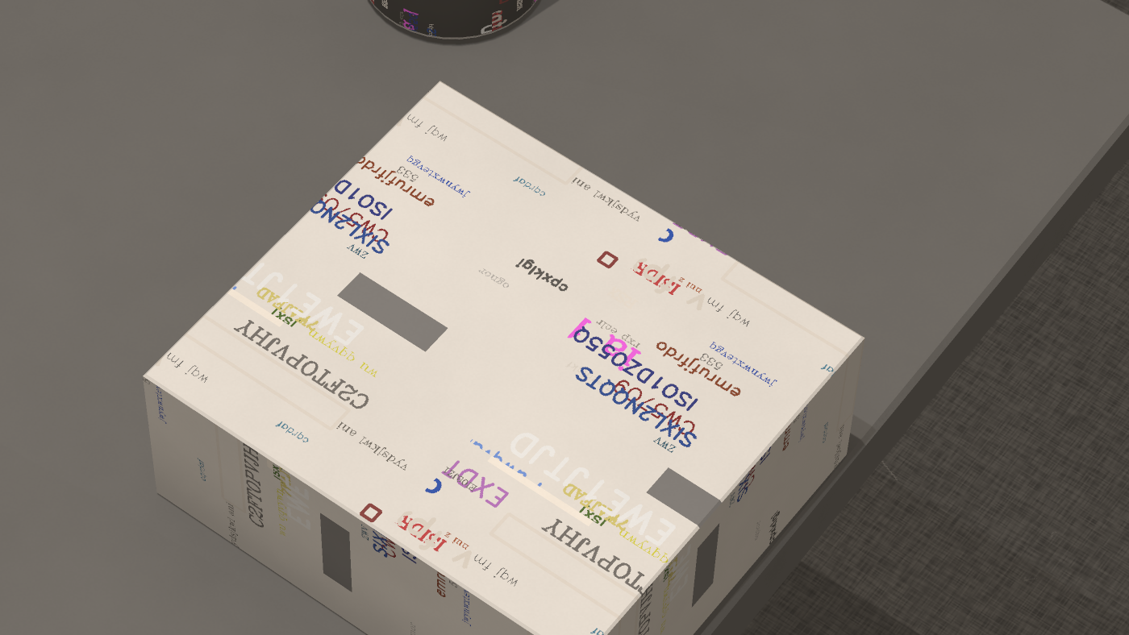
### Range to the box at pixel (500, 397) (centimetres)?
110.7 centimetres

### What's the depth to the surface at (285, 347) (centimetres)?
111.6 centimetres

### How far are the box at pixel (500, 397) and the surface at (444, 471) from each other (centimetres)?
3.1 centimetres

